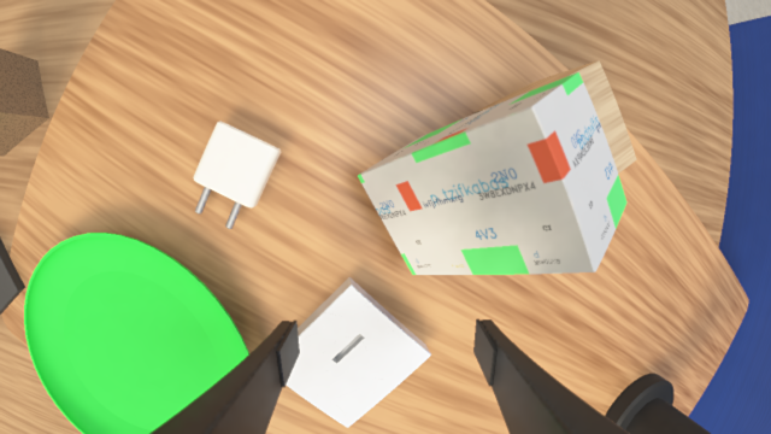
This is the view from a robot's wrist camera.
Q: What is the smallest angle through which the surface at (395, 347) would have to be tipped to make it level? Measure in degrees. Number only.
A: 0
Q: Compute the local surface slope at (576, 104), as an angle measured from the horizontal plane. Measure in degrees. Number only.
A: 29
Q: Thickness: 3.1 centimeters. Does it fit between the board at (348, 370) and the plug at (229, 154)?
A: yes
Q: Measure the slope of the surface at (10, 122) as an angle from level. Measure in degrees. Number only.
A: 90
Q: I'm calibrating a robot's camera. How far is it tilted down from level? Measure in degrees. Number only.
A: 78
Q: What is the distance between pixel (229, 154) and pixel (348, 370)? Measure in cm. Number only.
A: 13.5
